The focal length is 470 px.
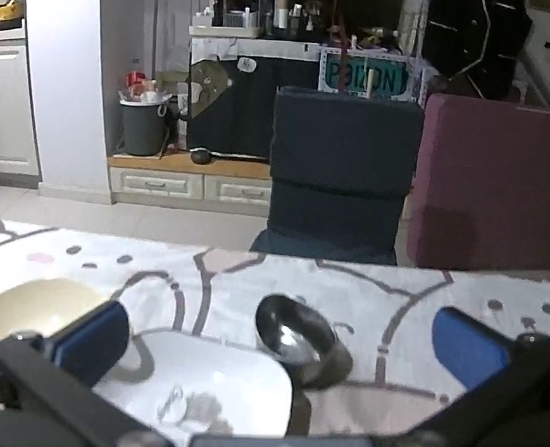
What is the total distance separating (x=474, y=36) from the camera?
173.7 cm

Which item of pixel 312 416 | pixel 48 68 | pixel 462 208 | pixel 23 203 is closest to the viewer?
pixel 312 416

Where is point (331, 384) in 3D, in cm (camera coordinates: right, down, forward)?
(6.0, 17.3, 48.6)

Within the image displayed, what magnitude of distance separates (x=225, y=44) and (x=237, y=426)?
6.302ft

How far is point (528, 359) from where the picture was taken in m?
0.077

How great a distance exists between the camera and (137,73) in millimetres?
2244

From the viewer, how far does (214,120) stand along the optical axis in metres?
2.222

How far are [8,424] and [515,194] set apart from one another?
7.052 feet

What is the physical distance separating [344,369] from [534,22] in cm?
189.9

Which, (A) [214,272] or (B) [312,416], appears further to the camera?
(A) [214,272]

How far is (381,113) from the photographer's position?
1145mm

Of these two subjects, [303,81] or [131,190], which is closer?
[303,81]

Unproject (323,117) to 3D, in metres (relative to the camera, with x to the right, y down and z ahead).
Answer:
(0.125, -0.271, 1.183)

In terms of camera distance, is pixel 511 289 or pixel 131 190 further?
pixel 131 190

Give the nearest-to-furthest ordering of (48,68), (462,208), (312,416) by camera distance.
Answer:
(312,416), (462,208), (48,68)

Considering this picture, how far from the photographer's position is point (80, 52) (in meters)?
2.015

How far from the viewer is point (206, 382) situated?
47.5 cm

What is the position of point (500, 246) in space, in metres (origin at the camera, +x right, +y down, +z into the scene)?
(1.043, 0.116, 2.005)

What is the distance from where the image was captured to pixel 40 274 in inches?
24.14

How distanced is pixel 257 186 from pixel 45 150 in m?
1.165

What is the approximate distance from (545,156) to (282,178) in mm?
1297

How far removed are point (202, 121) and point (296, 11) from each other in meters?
0.697

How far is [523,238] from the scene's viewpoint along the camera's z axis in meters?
2.001
